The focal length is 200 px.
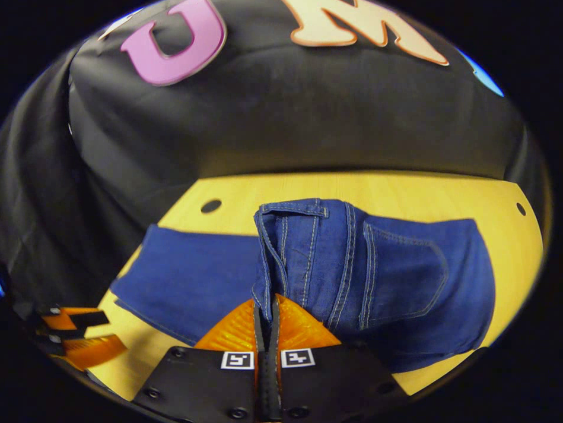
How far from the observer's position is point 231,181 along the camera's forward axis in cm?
48.8

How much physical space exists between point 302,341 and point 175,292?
0.724 ft

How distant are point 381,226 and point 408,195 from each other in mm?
159

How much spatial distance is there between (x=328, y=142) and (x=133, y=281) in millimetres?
477

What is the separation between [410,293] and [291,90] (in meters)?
0.396

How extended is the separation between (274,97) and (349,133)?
16.7 cm

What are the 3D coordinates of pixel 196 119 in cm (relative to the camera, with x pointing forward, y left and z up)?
(35.3, 18.5, 23.9)

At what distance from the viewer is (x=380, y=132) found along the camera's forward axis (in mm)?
323

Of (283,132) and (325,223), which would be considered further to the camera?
(283,132)

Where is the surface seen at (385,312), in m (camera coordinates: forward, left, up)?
(0.141, -0.104, -0.109)

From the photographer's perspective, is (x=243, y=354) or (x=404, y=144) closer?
(x=243, y=354)

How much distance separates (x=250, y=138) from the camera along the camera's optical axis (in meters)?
0.390

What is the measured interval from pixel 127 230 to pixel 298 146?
0.775 m

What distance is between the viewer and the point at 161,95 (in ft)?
0.968

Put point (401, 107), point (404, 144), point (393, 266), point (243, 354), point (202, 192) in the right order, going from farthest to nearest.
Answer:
point (202, 192)
point (404, 144)
point (401, 107)
point (393, 266)
point (243, 354)

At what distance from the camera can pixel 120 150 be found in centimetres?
41.8

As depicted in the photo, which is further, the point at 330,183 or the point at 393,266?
the point at 330,183

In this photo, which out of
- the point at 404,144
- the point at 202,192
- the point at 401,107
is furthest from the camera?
the point at 202,192

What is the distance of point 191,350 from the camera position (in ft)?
0.180

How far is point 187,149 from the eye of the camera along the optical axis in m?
0.424

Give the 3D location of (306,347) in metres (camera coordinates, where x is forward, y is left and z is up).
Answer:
(0.070, -0.014, -0.075)

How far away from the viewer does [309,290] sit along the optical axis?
0.496 feet

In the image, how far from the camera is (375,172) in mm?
390
